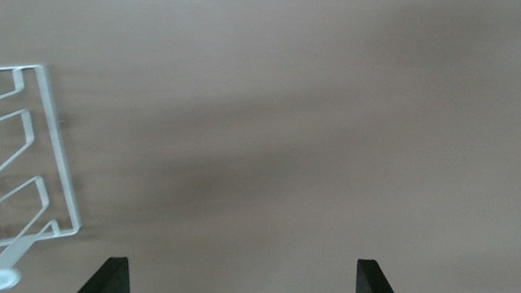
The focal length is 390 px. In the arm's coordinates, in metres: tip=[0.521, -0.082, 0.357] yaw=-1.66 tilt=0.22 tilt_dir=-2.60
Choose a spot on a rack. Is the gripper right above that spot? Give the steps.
Rack: pixel (18, 165)
Spot straight below the gripper: (224, 96)
Error right in the image: about -0.266 m
Error up in the image: about -0.076 m
Image right, in the arm's axes = (cos(yaw), sin(yaw)) = (cos(-1.66), sin(-1.66)) = (-0.089, -0.996)
Image up, in the arm's axes = (-sin(yaw), cos(yaw)) = (0.996, -0.089)
Move = error right * image right + error up * image up = -0.266 * (-0.089, -0.996) + (-0.076) * (0.996, -0.089) = (-0.052, 0.272) m
Target = tip + move = (0.521, -0.082) + (-0.052, 0.272) = (0.469, 0.190) m
Distance to move = sqrt((-0.052)^2 + 0.272^2) = 0.277 m
Lined up (within 0.02 m)? 0.277 >= 0.02, so no
